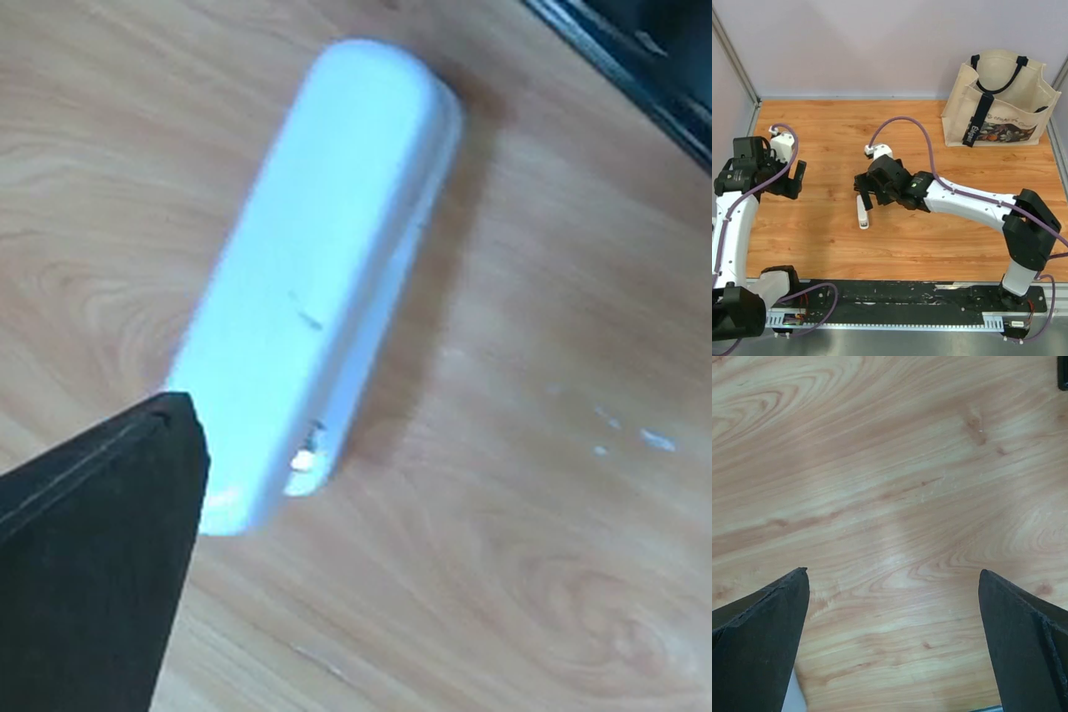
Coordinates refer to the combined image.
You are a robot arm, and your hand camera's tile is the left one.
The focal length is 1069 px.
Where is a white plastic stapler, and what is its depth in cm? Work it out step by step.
Location: (318, 274)
Edges: (207, 535), (396, 47)
Size in pixels = √((396 − 207)² + (535 − 47)²) = 523 px
Actual size ≈ 10.3 cm
Depth = focal length × actual size ÷ size in pixels = 1069 × 10.3 ÷ 523 = 21.1 cm
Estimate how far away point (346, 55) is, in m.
0.216
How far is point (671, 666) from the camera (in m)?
0.256
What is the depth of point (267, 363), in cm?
20.6
